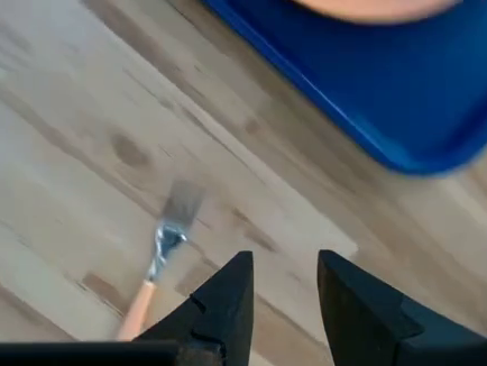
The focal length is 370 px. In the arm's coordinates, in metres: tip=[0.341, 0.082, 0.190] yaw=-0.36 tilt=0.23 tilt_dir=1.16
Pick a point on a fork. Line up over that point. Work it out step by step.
Fork: pixel (158, 264)
Spot straight below the gripper: (265, 193)
Offset right in the image ≈ -0.090 m
Offset up in the image ≈ -0.061 m
Image right, in the arm's axes = (cos(yaw), sin(yaw)) = (cos(-0.36), sin(-0.36)) = (0.936, -0.352)
Image up, in the arm's axes = (-sin(yaw), cos(yaw)) = (0.352, 0.936)
Move = offset right × image right + offset up × image up = -0.090 × (0.936, -0.352) + (-0.061) × (0.352, 0.936) = (-0.106, -0.025) m
Target = tip + move = (0.341, 0.082) + (-0.106, -0.025) = (0.235, 0.057) m
Length of the move = √((-0.106)² + (-0.025)²) = 0.109 m
Lined up already (within 0.02 m)? 0.109 ≥ 0.02, so no
